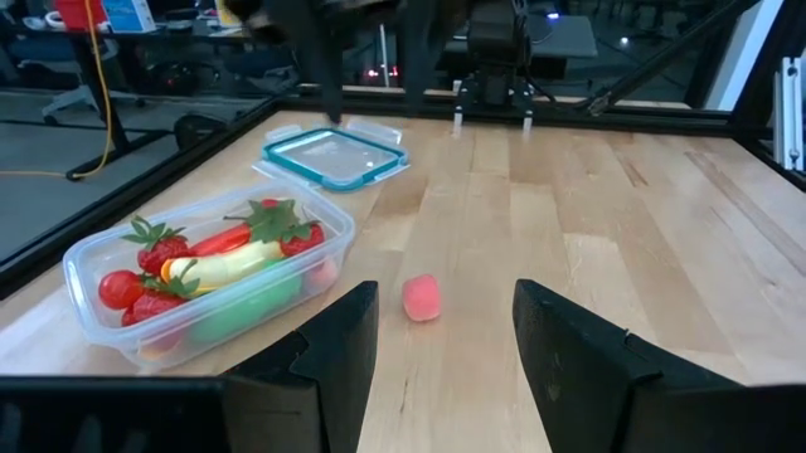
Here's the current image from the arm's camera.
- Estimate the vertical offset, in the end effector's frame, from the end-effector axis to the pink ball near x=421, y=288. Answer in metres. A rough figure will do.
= 0.08 down
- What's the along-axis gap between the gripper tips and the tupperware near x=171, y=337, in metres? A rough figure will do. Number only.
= 0.10
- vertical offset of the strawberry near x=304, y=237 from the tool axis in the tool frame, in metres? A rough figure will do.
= 0.05 down
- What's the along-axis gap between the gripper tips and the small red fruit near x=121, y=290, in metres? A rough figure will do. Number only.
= 0.13
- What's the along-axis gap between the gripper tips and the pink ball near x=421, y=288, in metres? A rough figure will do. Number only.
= 0.16
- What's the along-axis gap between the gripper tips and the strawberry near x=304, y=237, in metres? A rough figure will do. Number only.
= 0.18
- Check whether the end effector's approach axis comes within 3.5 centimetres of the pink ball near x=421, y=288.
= No
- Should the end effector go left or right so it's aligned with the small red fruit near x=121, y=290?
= left
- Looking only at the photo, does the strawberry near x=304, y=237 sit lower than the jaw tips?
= No
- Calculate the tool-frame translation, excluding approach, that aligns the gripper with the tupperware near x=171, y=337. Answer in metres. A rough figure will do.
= 0.14 left; 0.08 down
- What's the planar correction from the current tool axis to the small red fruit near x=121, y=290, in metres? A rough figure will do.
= 0.19 left; 0.07 down
